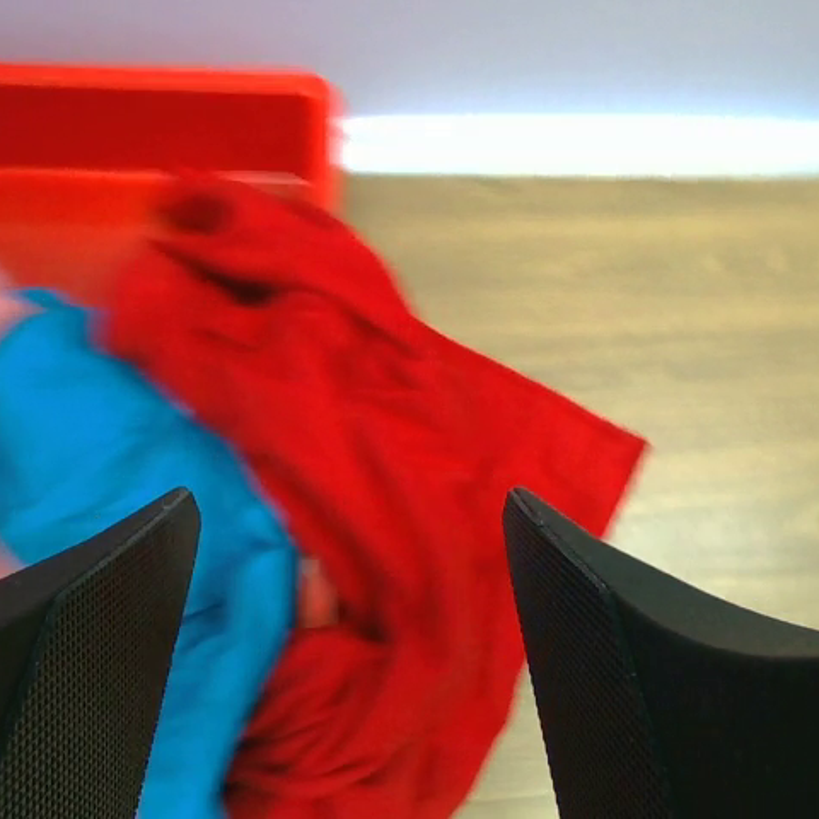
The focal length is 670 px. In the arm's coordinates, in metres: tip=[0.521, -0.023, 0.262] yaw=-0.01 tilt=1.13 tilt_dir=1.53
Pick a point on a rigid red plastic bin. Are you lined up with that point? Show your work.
Rigid red plastic bin: pixel (26, 166)
Where the gripper would land if lowered straight down: (341, 544)
Gap right in the image: about -0.197 m
Gap up in the image: about 0.238 m
Image right, in the arm's axes = (cos(yaw), sin(yaw)) = (cos(-0.01), sin(-0.01)) = (1.000, -0.010)
Image up, in the arm's axes = (-sin(yaw), cos(yaw)) = (0.010, 1.000)
Move = gap right * image right + gap up * image up = -0.197 * (1.000, -0.010) + 0.238 * (0.010, 1.000) = (-0.195, 0.240) m
Target = tip + move = (0.521, -0.023) + (-0.195, 0.240) = (0.326, 0.217) m
Length of the move = sqrt((-0.195)^2 + 0.240^2) = 0.309 m
Lined up (within 0.02 m)? 0.309 >= 0.02, so no
